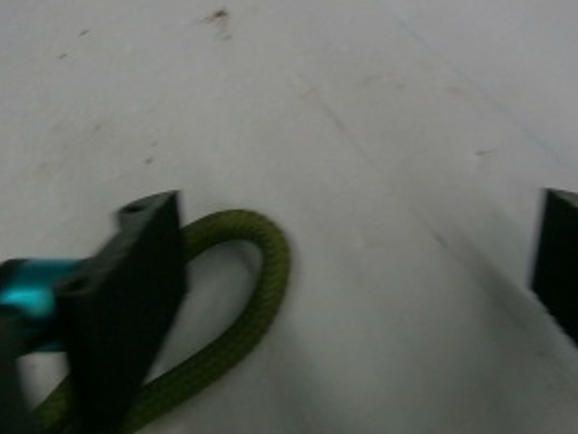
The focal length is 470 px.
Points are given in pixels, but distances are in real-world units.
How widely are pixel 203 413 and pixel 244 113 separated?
74mm

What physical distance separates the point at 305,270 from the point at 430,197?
0.03m

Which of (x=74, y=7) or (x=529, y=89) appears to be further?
(x=74, y=7)

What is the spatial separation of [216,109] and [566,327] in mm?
96

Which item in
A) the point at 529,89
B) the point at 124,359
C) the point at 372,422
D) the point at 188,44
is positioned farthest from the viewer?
the point at 188,44

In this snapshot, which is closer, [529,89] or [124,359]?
[124,359]

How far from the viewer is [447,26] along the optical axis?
0.420ft

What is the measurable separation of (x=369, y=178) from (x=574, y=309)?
0.05 meters

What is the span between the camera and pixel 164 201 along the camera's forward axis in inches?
3.47

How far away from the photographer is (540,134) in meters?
0.11

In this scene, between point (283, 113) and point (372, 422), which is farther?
point (283, 113)

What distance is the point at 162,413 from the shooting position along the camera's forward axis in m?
0.10

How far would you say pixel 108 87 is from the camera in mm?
136

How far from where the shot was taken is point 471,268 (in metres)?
0.10

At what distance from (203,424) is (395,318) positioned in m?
0.04

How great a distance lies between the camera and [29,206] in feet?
0.41

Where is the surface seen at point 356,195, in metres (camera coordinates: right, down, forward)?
(0.016, -0.005, 0.112)

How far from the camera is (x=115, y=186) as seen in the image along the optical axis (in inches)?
4.83

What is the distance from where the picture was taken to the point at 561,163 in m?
0.11

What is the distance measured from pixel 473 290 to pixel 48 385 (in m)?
0.09

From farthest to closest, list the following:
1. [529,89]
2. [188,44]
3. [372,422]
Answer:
[188,44]
[529,89]
[372,422]

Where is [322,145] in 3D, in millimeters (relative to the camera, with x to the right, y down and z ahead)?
(9, -18, 119)

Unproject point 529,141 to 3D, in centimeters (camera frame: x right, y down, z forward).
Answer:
(5.9, -1.9, 11.1)
